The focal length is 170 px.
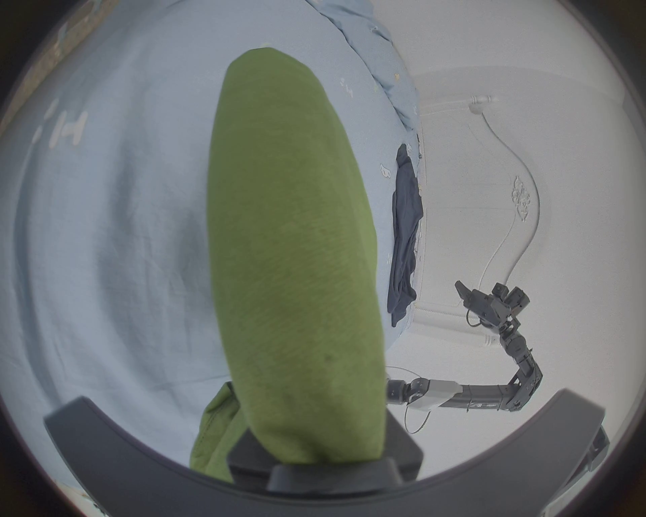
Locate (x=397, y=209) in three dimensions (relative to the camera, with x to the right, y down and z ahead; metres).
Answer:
(0.234, -0.154, 0.510)

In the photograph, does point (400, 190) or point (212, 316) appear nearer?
point (212, 316)

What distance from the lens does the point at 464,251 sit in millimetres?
704

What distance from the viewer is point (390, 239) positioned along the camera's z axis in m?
0.491

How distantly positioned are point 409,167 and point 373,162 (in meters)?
0.261

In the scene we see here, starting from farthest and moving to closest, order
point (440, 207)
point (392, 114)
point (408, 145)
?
point (440, 207) > point (408, 145) > point (392, 114)

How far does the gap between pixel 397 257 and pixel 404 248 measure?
0.131 metres

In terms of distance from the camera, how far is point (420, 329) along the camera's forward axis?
0.807m

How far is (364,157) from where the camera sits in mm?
333

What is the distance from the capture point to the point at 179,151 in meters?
0.098

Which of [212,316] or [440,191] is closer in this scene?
[212,316]

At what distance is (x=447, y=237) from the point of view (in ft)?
2.498

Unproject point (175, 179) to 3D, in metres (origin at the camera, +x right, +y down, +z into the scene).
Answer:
(-0.113, -0.061, 0.101)

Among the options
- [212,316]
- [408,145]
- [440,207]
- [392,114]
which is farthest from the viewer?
[440,207]

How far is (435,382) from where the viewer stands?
15.61 inches

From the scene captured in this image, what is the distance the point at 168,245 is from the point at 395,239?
54.4 centimetres

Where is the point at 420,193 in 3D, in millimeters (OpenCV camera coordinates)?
(545, -368, 861)

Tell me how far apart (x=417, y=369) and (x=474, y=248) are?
0.706 meters

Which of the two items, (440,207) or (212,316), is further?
(440,207)

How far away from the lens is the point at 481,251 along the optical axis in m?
0.648

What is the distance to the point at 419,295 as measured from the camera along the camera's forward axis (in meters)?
0.835

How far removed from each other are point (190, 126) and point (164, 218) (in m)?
0.080

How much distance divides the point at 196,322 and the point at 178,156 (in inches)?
5.42
